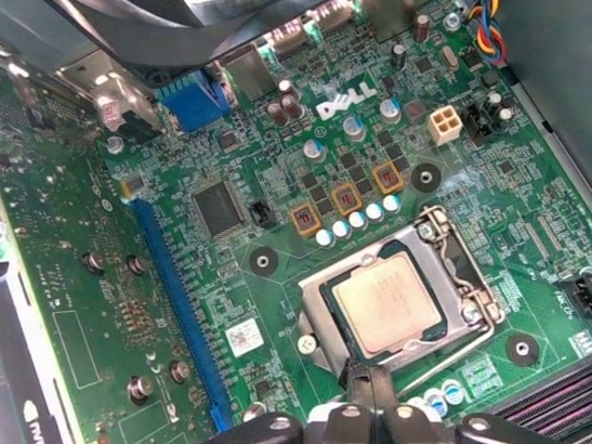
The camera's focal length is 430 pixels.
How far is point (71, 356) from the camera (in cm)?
11.1
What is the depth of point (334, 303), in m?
0.170
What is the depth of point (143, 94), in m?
0.193
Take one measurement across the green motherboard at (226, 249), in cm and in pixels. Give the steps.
Real size ≈ 18.9 cm
Endpoints: (31, 284), (573, 188)
Apparent size = √((573 − 31)² + (284 − 188)²) = 550 px
